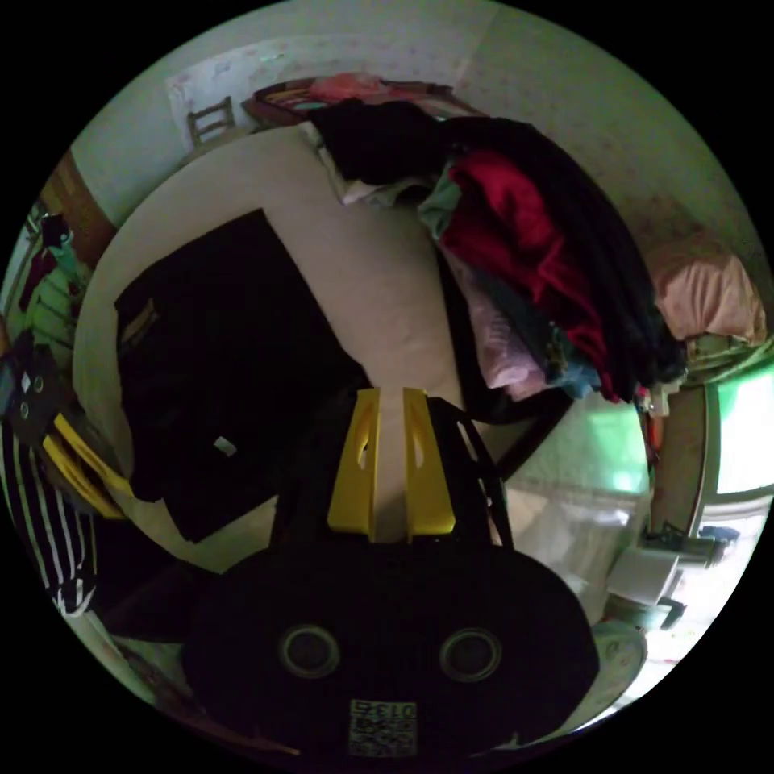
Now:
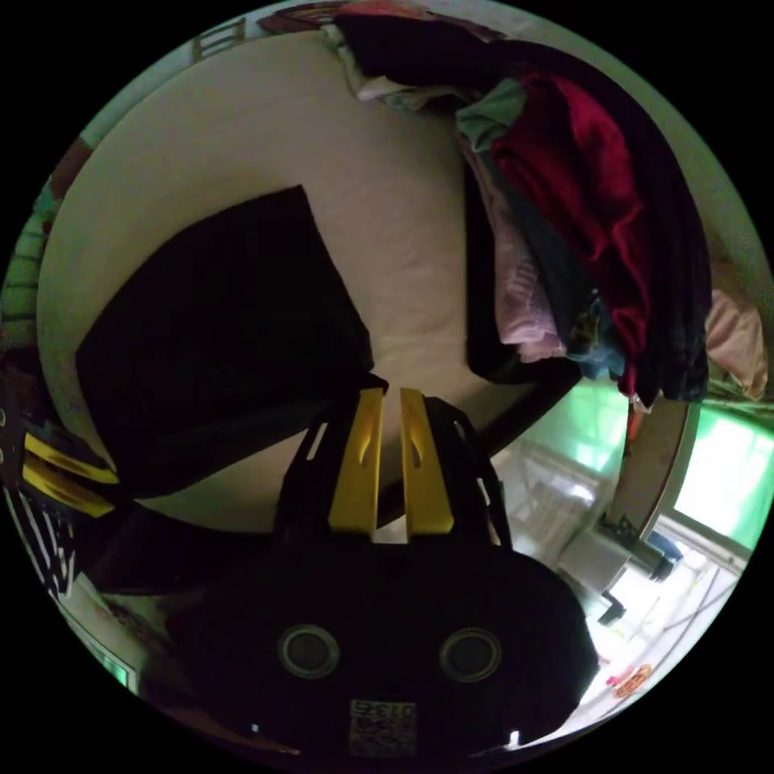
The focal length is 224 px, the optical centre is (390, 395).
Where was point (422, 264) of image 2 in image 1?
[414, 338]
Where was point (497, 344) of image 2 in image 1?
[487, 390]
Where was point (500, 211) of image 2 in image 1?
[468, 281]
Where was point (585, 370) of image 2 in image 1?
[572, 393]
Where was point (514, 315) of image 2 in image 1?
[495, 363]
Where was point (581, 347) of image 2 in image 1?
[555, 373]
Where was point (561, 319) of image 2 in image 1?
[538, 356]
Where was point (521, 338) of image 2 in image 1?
[506, 380]
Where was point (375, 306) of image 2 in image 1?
[382, 377]
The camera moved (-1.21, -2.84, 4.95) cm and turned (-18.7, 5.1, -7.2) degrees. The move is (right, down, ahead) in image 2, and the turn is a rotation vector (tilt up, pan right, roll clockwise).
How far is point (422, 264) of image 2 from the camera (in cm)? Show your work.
In image 1: (414, 338)
Lens distortion: too large to triangulate
Depth by eye ≈ 23.8 cm
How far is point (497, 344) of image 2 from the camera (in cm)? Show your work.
In image 1: (487, 390)
Lens distortion: too large to triangulate
Depth by eye ≈ 25.0 cm
